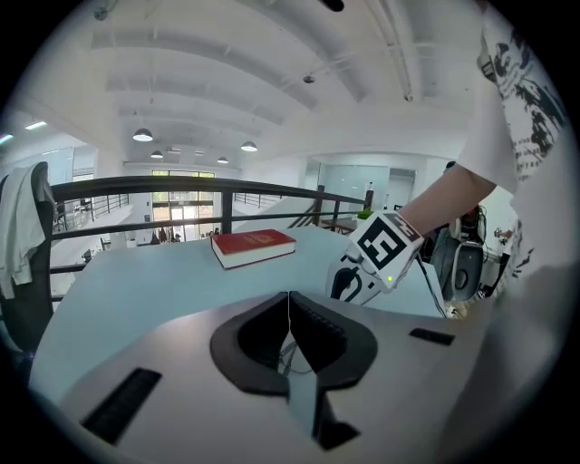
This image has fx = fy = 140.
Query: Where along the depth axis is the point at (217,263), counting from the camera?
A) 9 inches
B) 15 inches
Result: B
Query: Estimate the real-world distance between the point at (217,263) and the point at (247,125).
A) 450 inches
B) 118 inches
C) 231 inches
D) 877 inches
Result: C
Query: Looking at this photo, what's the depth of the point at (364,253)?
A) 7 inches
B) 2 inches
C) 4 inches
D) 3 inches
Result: A
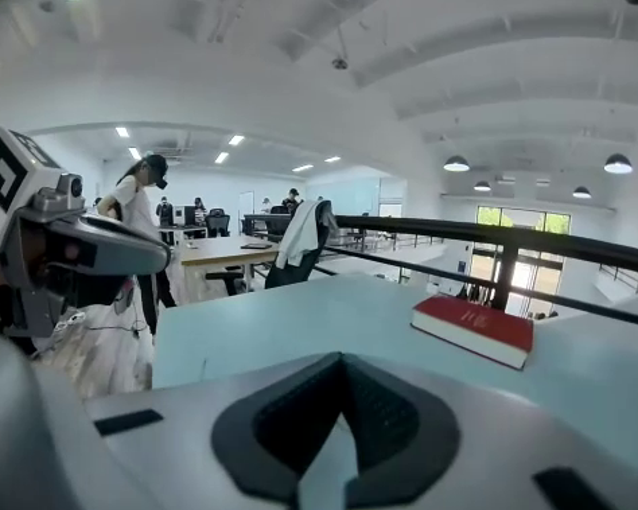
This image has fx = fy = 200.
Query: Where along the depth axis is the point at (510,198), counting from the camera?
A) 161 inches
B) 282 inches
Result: A
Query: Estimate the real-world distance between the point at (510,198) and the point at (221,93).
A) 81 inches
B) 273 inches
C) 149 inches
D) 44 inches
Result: B
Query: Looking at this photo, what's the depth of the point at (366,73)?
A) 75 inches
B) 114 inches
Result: B
